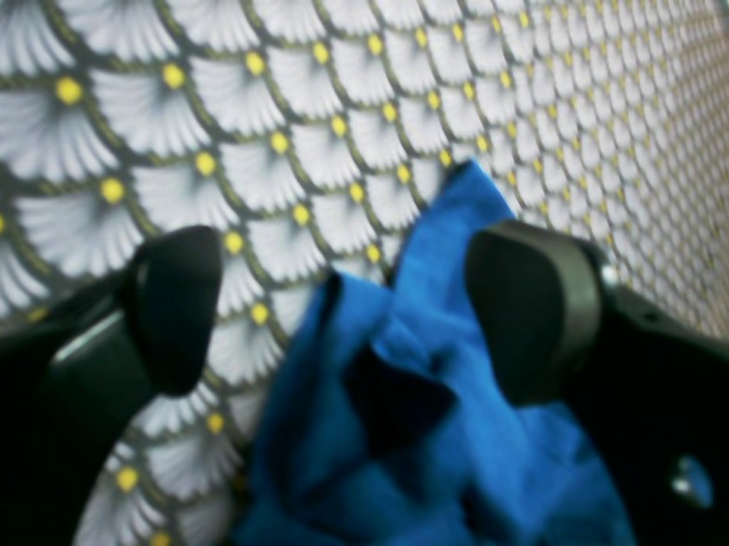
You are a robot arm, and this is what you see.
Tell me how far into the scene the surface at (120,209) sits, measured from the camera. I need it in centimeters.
approximately 11.8 centimeters
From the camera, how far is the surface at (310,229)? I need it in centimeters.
approximately 15.6 centimeters
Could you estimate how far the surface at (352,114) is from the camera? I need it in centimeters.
approximately 16.5 centimeters
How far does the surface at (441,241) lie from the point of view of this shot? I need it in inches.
approximately 7.7 inches
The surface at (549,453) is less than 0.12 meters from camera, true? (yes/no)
no
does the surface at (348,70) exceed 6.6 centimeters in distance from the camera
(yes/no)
yes
